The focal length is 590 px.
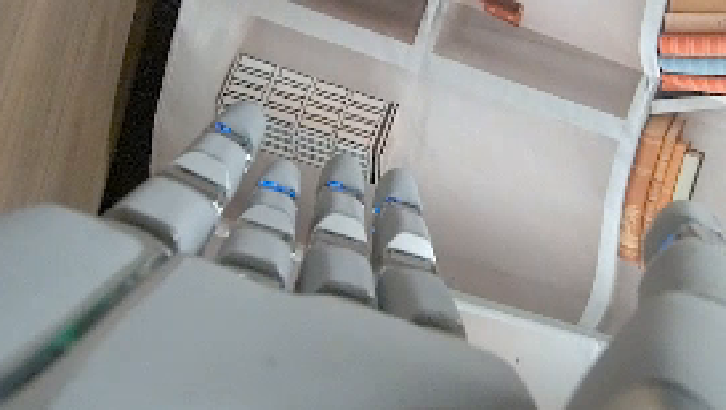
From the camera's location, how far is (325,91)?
471 millimetres

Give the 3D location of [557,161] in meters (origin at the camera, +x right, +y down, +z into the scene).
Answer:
(0.171, -0.036, 0.495)

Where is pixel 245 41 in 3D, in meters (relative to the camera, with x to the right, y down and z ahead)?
(-0.086, -0.117, 0.456)

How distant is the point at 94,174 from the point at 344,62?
20.9cm

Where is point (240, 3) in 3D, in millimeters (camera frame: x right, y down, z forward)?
(-89, -141, 449)

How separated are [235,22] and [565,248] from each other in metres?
0.322

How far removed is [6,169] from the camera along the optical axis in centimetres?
35.9

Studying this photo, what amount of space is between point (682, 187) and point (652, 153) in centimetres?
4.2

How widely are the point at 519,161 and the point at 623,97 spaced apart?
0.359ft

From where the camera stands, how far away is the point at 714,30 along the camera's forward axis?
501mm

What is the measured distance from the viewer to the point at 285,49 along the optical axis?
46.3 centimetres

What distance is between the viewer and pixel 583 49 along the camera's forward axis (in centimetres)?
48.7

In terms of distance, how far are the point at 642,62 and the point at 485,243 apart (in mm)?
207

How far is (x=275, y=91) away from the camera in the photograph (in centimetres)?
46.6

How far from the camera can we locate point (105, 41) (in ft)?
1.428

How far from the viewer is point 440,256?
0.498m

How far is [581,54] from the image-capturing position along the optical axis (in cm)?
48.6
